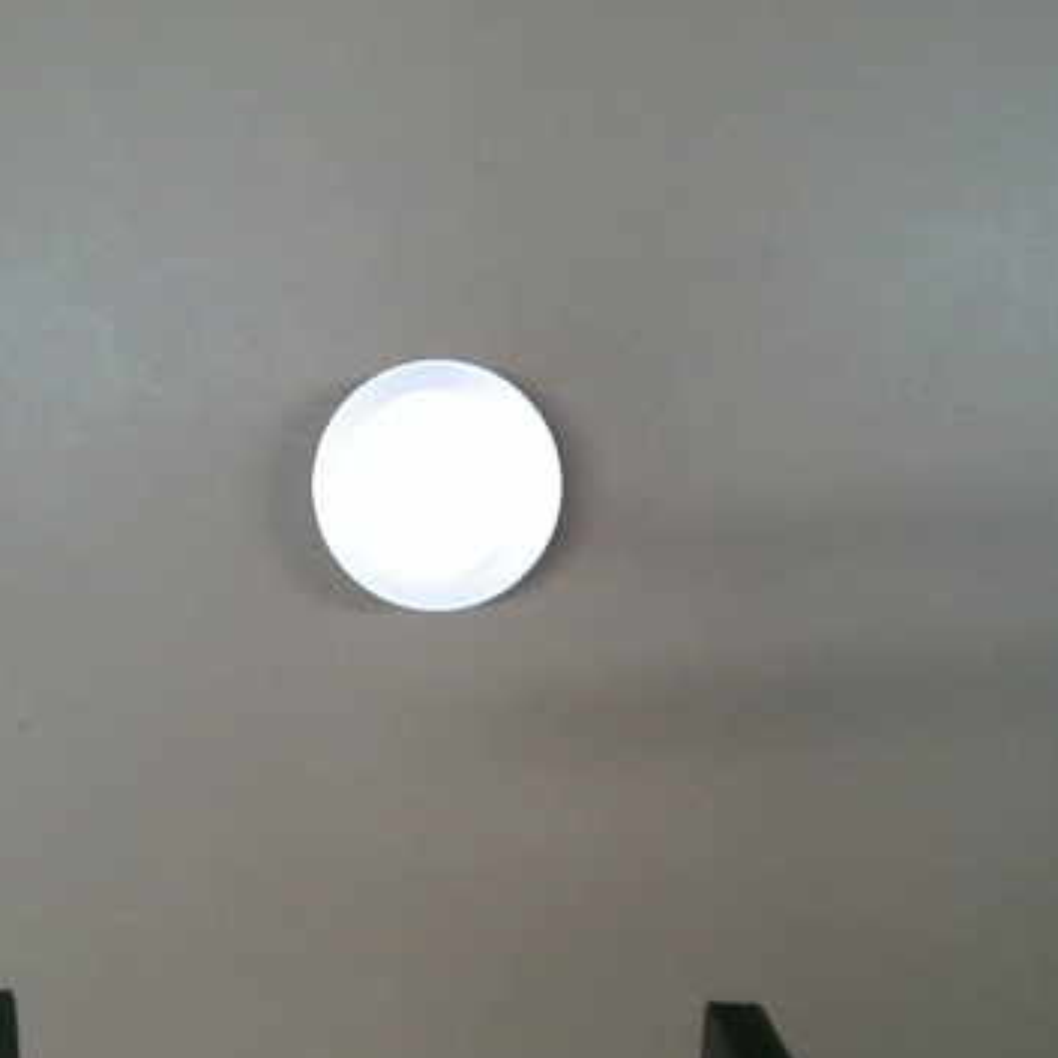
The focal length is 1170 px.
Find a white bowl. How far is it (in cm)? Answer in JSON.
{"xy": [436, 484], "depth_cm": 58.6}
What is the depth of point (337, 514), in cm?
58.1
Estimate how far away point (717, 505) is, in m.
0.60
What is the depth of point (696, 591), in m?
0.61
